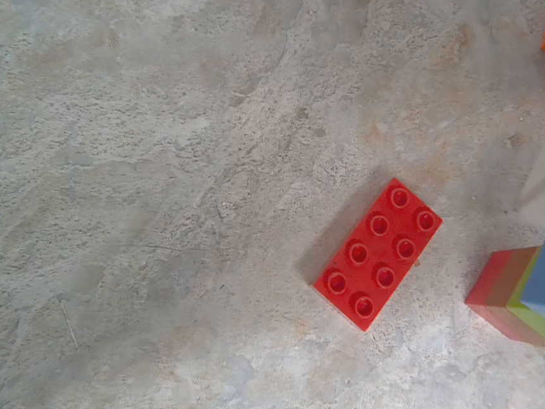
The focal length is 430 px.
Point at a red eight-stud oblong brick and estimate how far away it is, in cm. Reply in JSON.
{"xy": [370, 264], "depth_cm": 19.8}
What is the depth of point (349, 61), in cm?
22.7
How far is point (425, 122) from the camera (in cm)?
22.8
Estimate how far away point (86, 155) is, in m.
0.204
